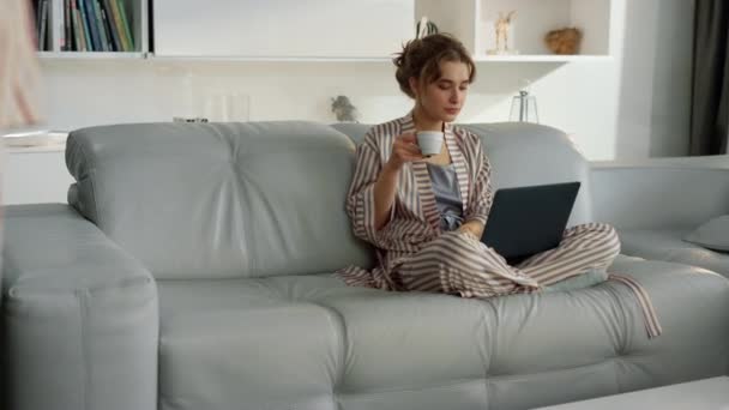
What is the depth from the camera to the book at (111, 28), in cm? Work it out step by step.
Opposite edges: (104, 0), (118, 51)
True size across the line of sight ≈ 20.4 cm
Apparent size = √((118 - 104)² + (51 - 0)²) = 53 px
Focal length ≈ 1000 px
Distance from the camera = focal length × true size / apparent size = 1000 × 20.4 / 53 = 384.9 cm
